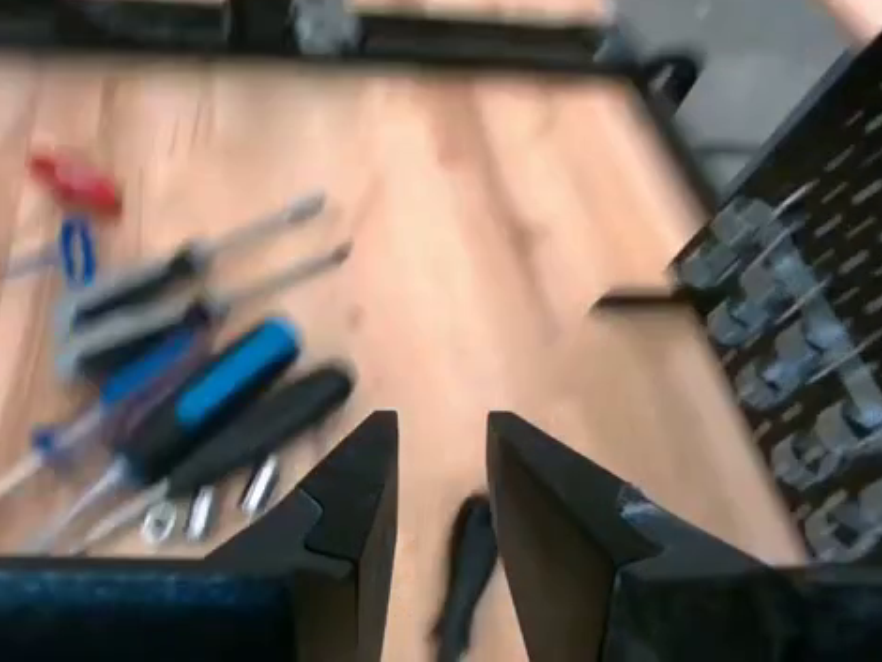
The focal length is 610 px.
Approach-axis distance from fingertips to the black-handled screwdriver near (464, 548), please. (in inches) ~6 inches
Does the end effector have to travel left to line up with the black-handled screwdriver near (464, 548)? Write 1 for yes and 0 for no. 0
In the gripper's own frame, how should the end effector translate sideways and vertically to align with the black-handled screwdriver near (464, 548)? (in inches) right 1 inch, down 6 inches
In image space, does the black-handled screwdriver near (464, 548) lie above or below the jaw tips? below
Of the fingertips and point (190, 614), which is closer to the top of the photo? the fingertips
